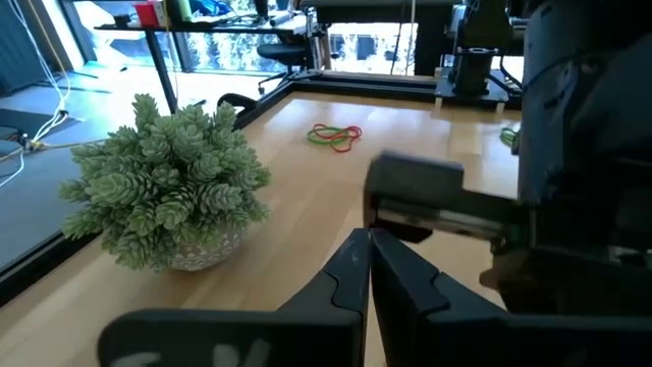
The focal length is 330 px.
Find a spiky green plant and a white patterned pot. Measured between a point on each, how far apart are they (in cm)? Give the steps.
Spiky green plant: at (175, 173), depth ≈ 23.0 cm
White patterned pot: at (196, 258), depth ≈ 27.7 cm
Gap in the image plane ≈ 7.0 cm
Depth gap = 27.7 - 23.0 = 4.7 cm
Total distance = √(gap in the image plane² + depth gap²) = √(7.0² + 4.7²) = 8.4 cm
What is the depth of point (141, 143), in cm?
22.6
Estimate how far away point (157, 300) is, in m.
0.275
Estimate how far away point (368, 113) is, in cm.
59.9
